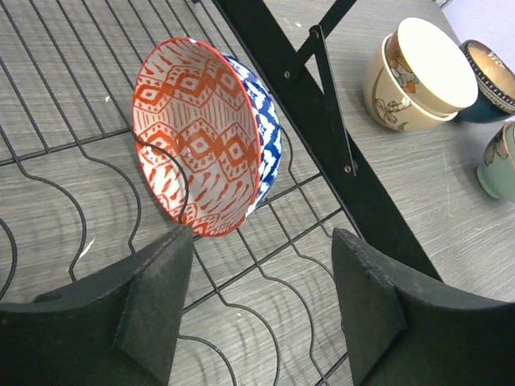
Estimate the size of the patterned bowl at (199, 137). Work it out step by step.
Physical size ≈ 11.3 cm
Edges: (189, 38), (225, 234)
Apparent size = sqrt((225 - 189)^2 + (234 - 38)^2) = 199 px
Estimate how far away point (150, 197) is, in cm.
25.1
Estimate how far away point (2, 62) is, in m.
0.237
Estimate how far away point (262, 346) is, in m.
0.249
